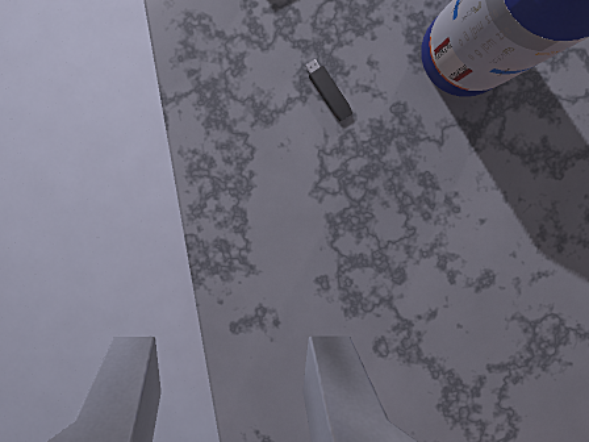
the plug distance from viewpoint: 0.312 m
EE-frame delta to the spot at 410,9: 0.125 m to the right / 0.061 m up / 0.275 m forward
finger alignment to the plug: 0.067 m to the right / 0.012 m up
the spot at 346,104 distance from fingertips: 0.254 m
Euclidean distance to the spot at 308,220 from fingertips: 0.229 m
